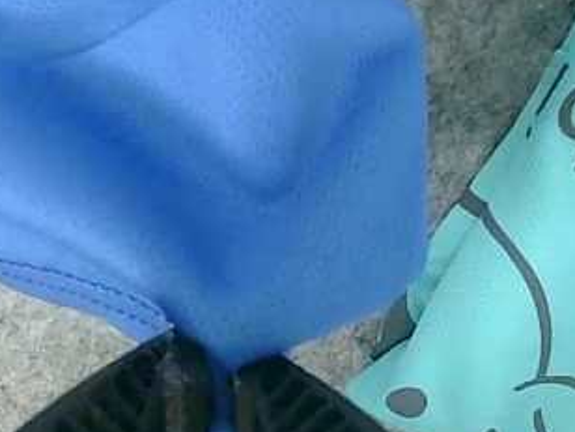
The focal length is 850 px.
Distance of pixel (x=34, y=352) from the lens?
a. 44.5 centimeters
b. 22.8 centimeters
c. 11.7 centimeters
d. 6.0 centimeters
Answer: b
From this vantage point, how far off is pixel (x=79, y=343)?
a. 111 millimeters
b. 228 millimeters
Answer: b
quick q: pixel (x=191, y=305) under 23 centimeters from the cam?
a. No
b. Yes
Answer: b
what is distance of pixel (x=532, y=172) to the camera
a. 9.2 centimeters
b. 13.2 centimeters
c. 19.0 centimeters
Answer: c
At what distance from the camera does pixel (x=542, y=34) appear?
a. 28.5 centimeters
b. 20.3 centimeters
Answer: b
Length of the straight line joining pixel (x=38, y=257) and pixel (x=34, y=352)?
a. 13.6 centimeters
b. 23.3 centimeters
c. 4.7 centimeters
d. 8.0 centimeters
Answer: d
